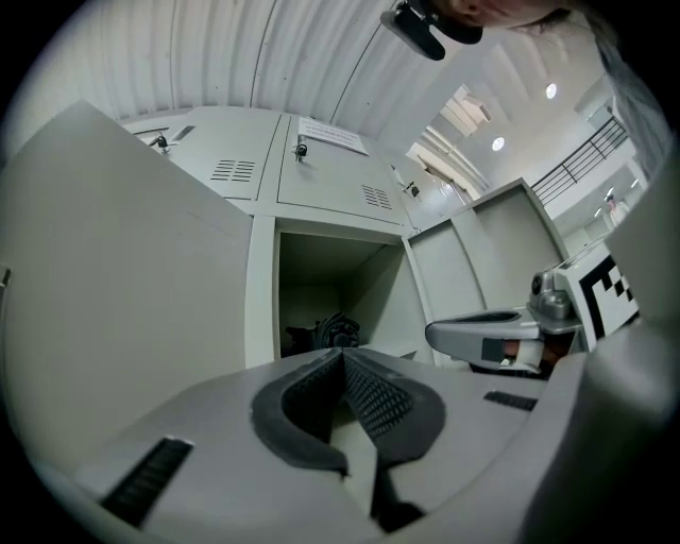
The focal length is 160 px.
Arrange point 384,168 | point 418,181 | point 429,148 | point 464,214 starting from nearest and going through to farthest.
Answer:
point 464,214
point 384,168
point 418,181
point 429,148

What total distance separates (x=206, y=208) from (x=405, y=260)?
34.3 centimetres

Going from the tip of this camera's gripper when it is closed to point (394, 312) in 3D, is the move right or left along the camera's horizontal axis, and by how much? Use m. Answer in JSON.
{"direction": "right", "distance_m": 0.120}

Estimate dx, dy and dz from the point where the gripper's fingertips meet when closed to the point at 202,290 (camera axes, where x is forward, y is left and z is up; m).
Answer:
(0.007, 0.129, 0.036)

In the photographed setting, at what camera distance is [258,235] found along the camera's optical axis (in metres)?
0.193

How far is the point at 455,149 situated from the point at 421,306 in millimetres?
5341

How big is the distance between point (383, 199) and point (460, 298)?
0.842 ft

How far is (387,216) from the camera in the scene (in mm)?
317

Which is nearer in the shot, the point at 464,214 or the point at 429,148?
the point at 464,214

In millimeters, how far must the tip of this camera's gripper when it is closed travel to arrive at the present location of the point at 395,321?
275

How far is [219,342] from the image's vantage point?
0.388 ft

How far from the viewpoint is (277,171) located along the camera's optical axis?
0.832 feet

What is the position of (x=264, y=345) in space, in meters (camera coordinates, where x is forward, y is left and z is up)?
(0.147, 0.077, -0.076)

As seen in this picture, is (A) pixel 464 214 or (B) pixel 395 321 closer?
(A) pixel 464 214

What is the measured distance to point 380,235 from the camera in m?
0.295

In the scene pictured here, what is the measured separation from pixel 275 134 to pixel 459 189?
231.87 inches

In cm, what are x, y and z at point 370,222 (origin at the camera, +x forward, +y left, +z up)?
(28.7, -5.8, 9.0)

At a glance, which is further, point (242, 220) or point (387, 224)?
point (387, 224)

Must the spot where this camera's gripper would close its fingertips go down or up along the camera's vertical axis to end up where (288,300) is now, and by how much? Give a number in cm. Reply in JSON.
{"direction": "down", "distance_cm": 5.0}

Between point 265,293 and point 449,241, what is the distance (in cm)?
30.1

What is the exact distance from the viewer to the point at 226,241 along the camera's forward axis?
0.155 meters

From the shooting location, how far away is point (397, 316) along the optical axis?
0.343 m

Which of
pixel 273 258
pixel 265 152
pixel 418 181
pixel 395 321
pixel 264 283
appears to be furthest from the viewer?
pixel 418 181

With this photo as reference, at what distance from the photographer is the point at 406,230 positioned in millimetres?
324

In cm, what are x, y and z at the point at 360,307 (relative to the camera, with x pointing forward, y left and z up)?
(49.4, -6.8, -11.4)

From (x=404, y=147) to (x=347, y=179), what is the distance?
143.1 centimetres

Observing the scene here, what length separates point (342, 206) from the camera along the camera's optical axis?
0.905 ft
